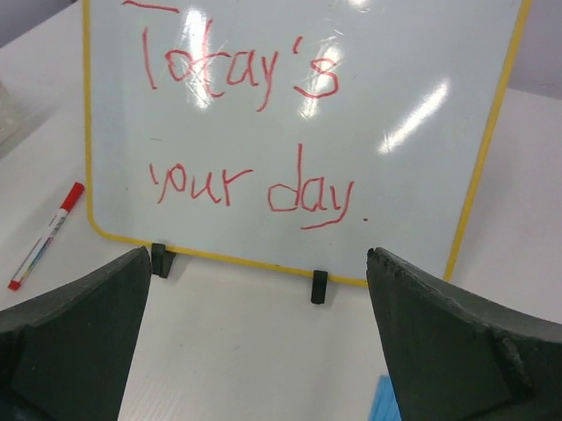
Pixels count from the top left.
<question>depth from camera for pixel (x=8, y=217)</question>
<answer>~41.4 cm</answer>
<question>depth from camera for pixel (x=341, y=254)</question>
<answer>~34.3 cm</answer>
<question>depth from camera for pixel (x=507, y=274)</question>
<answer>~39.0 cm</answer>
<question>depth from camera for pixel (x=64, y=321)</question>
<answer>~8.3 cm</answer>
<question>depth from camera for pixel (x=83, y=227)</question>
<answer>~41.0 cm</answer>
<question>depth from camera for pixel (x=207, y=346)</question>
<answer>~33.6 cm</answer>
